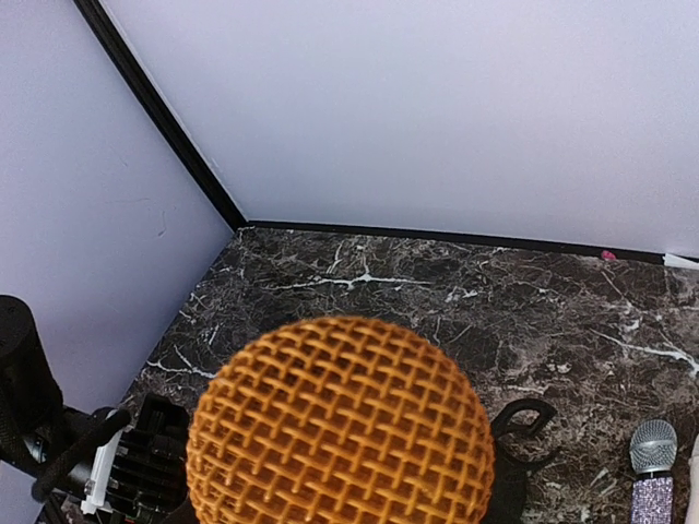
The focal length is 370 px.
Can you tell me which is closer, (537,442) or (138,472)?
(138,472)

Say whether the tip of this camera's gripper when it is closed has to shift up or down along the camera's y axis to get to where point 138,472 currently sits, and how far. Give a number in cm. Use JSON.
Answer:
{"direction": "down", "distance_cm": 2.3}

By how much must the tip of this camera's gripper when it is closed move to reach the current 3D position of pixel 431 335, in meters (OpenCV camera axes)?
(0.115, 0.039, 0.360)

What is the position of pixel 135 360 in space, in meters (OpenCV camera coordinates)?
(-0.406, 0.195, 0.655)

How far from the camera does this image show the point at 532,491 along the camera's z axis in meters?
0.286

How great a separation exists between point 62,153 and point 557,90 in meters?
0.727

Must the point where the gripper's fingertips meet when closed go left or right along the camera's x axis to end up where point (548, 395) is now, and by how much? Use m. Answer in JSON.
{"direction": "right", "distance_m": 0.227}

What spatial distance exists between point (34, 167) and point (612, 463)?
0.873 m

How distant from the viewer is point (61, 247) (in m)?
0.520

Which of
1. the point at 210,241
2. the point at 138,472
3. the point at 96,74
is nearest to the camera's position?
the point at 138,472

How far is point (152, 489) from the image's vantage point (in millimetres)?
104

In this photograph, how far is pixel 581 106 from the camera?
0.324 meters

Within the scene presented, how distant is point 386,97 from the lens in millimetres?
440

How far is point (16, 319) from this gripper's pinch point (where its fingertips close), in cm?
17.8

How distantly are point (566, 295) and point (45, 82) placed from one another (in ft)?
2.797

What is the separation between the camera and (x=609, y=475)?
10.24 inches

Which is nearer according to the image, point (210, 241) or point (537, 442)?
point (537, 442)

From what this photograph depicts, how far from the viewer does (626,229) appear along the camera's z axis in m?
0.404

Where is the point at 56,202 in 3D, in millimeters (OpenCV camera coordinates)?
(-479, -103, 503)

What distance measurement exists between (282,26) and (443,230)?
38.7 cm

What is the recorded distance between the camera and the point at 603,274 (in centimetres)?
40.3

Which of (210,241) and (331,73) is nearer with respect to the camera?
(331,73)

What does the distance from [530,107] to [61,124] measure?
70.3 centimetres

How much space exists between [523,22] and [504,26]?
22 mm

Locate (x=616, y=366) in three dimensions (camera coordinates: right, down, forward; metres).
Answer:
(0.308, 0.115, 0.327)

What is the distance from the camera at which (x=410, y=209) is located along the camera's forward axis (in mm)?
578

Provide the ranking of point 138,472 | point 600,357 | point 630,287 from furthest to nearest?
point 630,287 → point 600,357 → point 138,472
